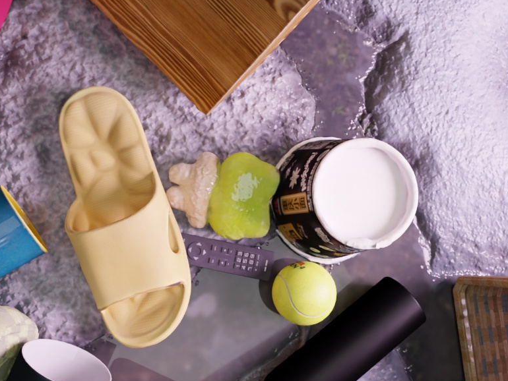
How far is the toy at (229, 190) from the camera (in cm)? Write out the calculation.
Opposite edges: (166, 191), (275, 191)
Actual size ≈ 11.3 cm
Size in the image = 275 - 166 = 109 px
Focal length ≈ 610 px
Distance = focal length × actual size / size in the image = 610 × 11.3 / 109 = 63.2 cm
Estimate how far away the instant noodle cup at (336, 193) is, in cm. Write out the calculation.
Opposite edges: (271, 201), (418, 201)
Actual size ≈ 14.8 cm
Size in the image = 418 - 271 = 147 px
Distance = focal length × actual size / size in the image = 610 × 14.8 / 147 = 61.4 cm
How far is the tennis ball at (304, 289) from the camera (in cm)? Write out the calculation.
Opposite edges: (271, 293), (337, 293)
Actual size ≈ 6.8 cm
Size in the image = 337 - 271 = 66 px
Distance = focal length × actual size / size in the image = 610 × 6.8 / 66 = 62.8 cm
